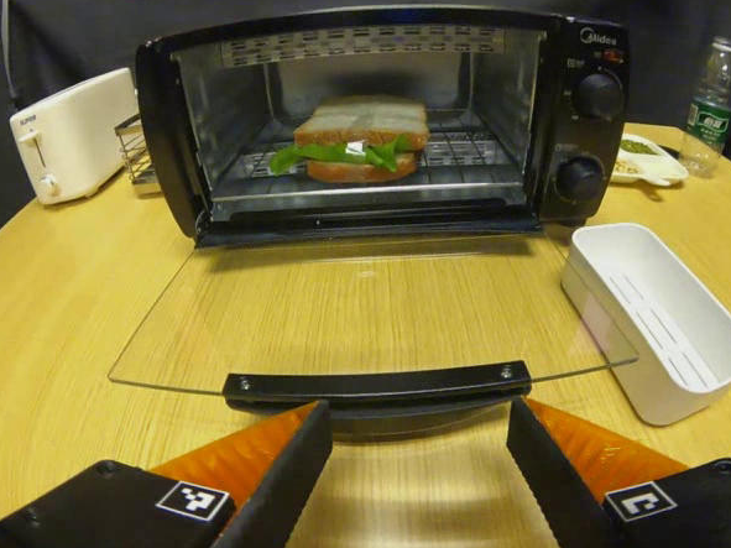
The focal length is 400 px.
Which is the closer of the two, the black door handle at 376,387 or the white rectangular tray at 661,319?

black door handle

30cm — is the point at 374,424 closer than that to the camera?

yes

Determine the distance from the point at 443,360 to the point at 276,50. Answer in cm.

24

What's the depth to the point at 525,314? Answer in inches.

9

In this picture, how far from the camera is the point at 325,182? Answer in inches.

12

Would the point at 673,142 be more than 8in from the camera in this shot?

yes

